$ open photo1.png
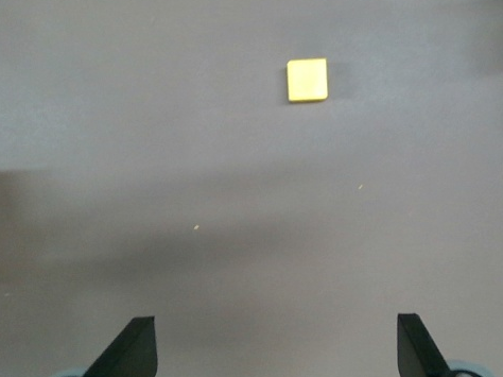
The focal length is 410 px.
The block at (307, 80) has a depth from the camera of 20.4 inches.
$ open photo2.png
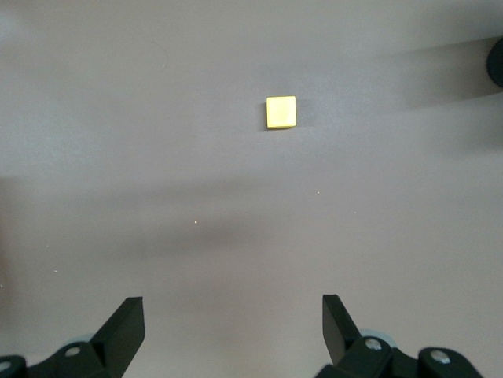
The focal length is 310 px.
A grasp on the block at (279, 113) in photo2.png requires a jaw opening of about 2.0 inches.
